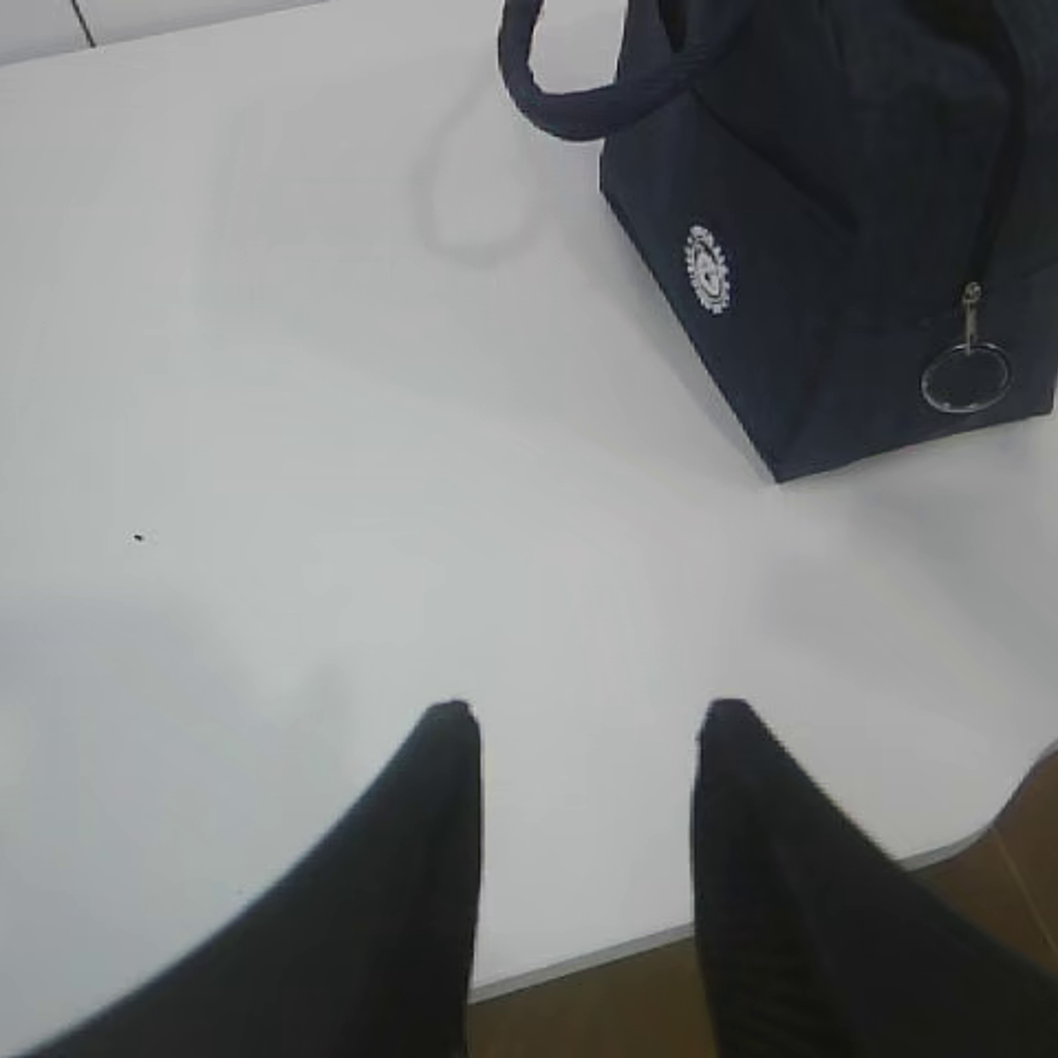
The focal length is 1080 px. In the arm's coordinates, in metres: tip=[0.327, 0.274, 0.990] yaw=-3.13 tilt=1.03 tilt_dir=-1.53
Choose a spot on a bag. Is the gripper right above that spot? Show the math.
Bag: at (873, 221)
Where the gripper would land: below the image
Error right in the image ≈ 0.089 m
Error up in the image ≈ 0.229 m
Image right, in the arm's axes = (cos(yaw), sin(yaw)) = (cos(-3.13), sin(-3.13)) = (-1.000, -0.012)
Image up, in the arm's axes = (-sin(yaw), cos(yaw)) = (0.012, -1.000)
Move = error right × image right + error up × image up = 0.089 × (-1.000, -0.012) + 0.229 × (0.012, -1.000) = (-0.086, -0.230) m
Target = tip + move = (0.327, 0.274) + (-0.086, -0.230) = (0.241, 0.044) m
Length of the move = √((-0.086)² + (-0.230)²) = 0.246 m
Lined up (within 0.02 m)? 0.246 ≥ 0.02, so no
